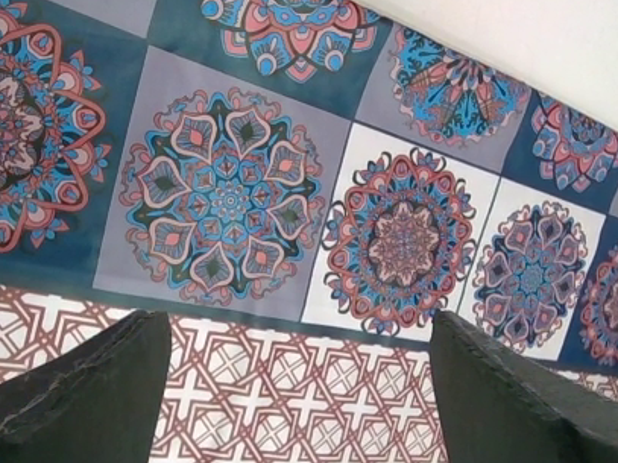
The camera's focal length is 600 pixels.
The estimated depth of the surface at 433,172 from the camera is 36.3 cm.
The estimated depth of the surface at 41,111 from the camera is 25.6 cm.
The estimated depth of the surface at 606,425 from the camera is 7.7 cm.
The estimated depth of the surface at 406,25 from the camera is 33.4 cm.
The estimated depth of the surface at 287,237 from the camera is 32.3 cm.
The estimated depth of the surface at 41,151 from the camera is 25.8 cm.
